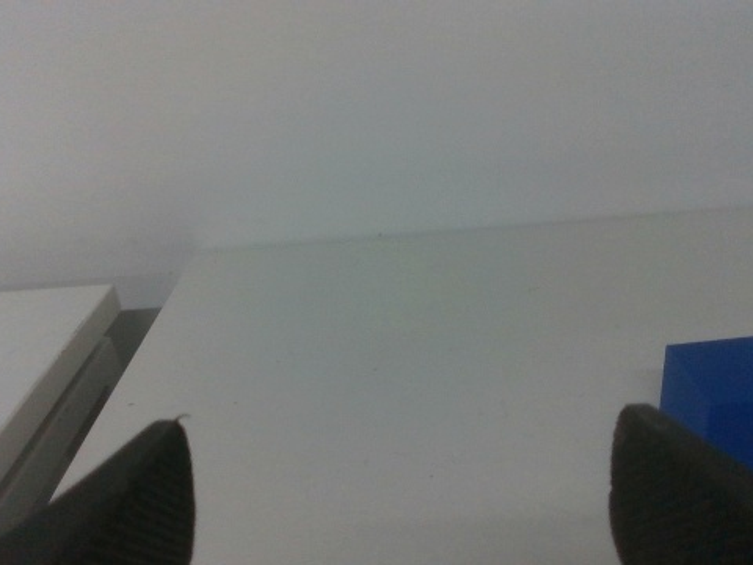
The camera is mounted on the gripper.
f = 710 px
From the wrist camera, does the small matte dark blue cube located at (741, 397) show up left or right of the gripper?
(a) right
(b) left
a
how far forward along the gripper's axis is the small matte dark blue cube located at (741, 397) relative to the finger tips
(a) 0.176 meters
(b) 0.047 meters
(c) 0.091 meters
a
